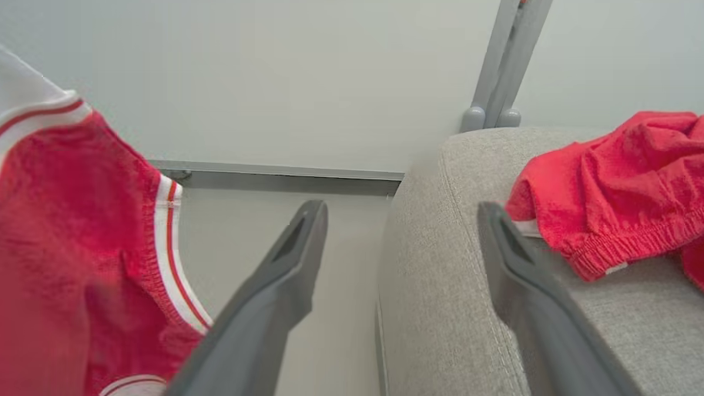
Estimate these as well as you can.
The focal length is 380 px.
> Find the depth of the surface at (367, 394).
51.1 centimeters
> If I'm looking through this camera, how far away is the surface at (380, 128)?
68.8 centimeters
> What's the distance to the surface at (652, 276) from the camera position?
22.8 centimeters
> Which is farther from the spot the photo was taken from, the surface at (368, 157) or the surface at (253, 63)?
the surface at (368, 157)
